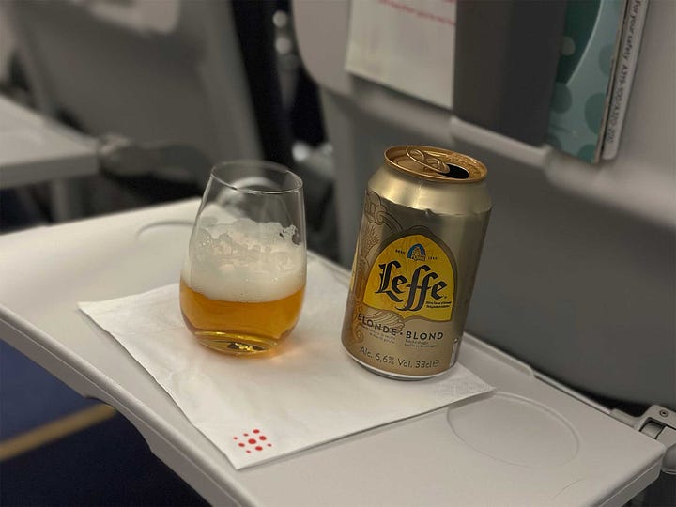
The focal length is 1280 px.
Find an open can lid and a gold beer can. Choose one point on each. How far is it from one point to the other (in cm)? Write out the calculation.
Open can lid: pixel (436, 163), depth ≈ 64.6 cm
Gold beer can: pixel (415, 262), depth ≈ 62.8 cm
Gap in the image plane ≈ 5.1 cm
Depth gap = 64.6 − 62.8 = 1.8 cm
Straight-line distance = √(gap in the image plane² + depth gap²) = √(5.1² + 1.8²) = 5.4 cm
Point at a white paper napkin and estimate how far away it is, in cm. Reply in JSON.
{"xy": [277, 381], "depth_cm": 65.3}
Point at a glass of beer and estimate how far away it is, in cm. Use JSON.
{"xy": [246, 258], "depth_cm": 65.7}
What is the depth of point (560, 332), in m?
0.762
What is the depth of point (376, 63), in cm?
78.0
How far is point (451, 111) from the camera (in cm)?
74.8
